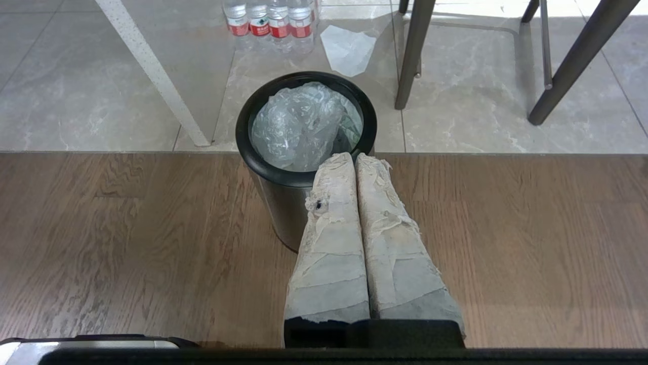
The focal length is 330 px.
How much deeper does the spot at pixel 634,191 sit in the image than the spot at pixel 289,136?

It's 30.2 centimetres deeper.

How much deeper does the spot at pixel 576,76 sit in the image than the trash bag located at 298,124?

It's 22.6 centimetres deeper.

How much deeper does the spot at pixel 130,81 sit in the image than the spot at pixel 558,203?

It's 26.1 centimetres deeper.

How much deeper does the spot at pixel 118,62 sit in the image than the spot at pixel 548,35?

It's 24.7 centimetres deeper.

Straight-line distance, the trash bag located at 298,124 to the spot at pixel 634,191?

Straight line: 84.3 centimetres.

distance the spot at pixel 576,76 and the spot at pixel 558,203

approx 28.7 centimetres

